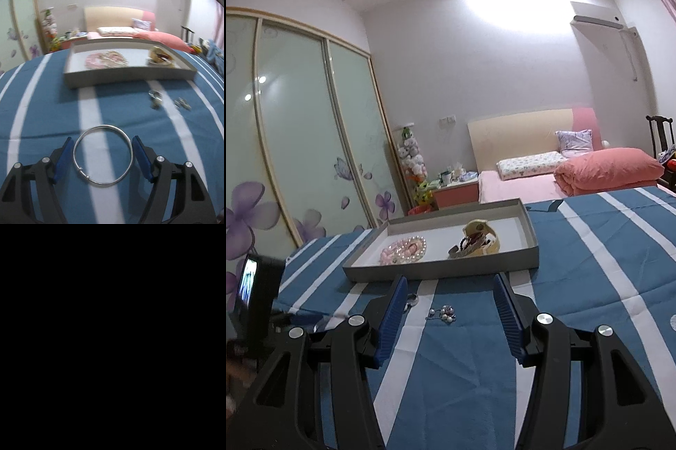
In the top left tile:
Q1. Estimate depth: the point at (20, 58). Report lengths in meters. Answer in JSON.
A1. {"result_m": 0.80}

Q2. How much extra depth does the point at (22, 53) have over the grey tray at (121, 75), in meters? Answer in JSON.
A2. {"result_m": 0.66}

Q3. What's the z-distance of the striped blue cloth at (38, 110) from the camera, in meters? Answer in JSON.
A3. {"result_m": 0.15}

Q4. Between the point at (161, 47) and the point at (66, 45), which is further from where the shot was taken? Answer in JSON.
A4. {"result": "point at (66, 45)"}

Q5. Depth reading at the point at (42, 39), in meters? Answer in JSON.
A5. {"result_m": 1.33}

